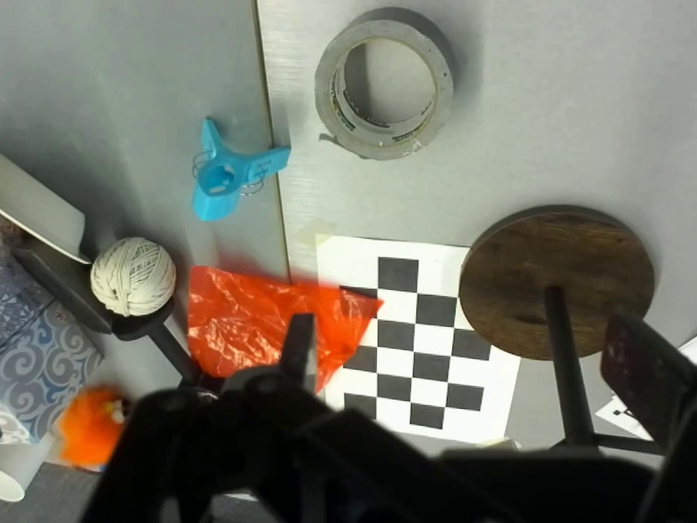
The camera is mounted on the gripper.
### How far from the camera would you say the orange bag near (250, 320) is?
(A) 808 mm
(B) 573 mm
(B) 573 mm

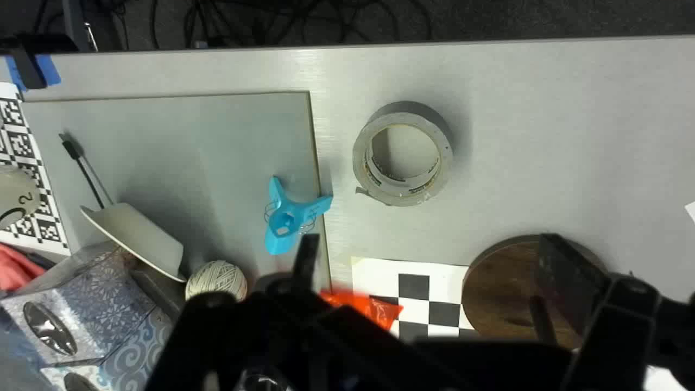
### How far from the camera would you say the dark grey tape roll near (404, 157) is?
(A) 457 mm
(B) 317 mm
(A) 457 mm

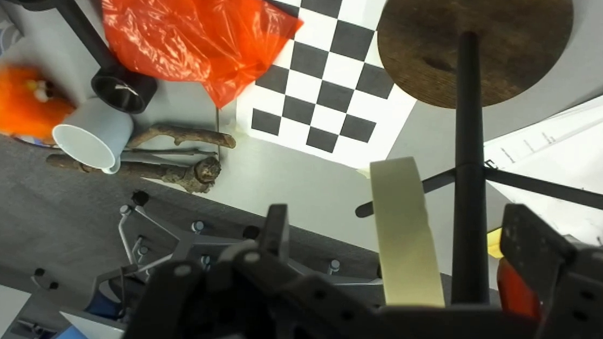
### How far from the camera would you say the pole near (468, 133) is?
(A) 278 mm
(B) 140 mm
(A) 278 mm

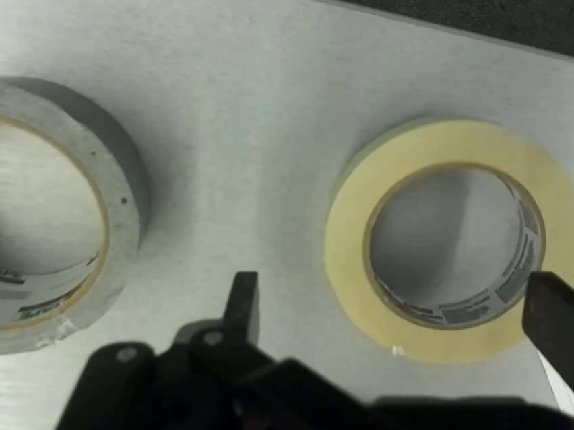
### How far from the camera would you say pixel (473, 313) is?
(A) 832 mm
(B) 456 mm
(C) 250 mm
(D) 137 mm
(C) 250 mm

